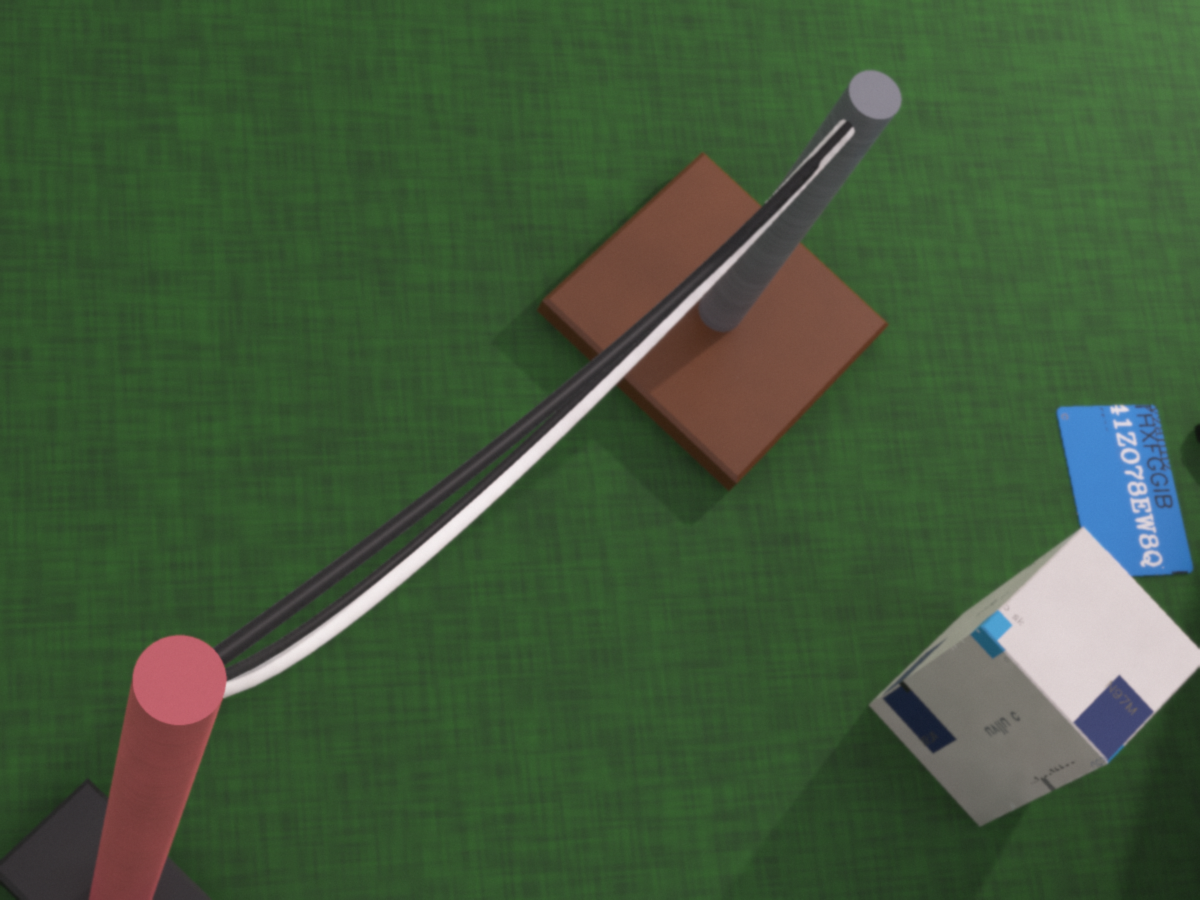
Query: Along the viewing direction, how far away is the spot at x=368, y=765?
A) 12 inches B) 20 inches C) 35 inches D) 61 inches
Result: C)
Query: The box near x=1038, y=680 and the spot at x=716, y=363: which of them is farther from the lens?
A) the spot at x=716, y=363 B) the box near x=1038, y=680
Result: A)
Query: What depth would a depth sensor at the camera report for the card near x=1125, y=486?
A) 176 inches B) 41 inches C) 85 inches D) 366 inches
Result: B)
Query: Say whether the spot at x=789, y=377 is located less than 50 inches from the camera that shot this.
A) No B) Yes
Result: B)
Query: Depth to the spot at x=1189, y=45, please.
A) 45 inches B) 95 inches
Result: A)
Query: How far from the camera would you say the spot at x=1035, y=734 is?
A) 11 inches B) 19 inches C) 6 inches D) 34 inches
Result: D)
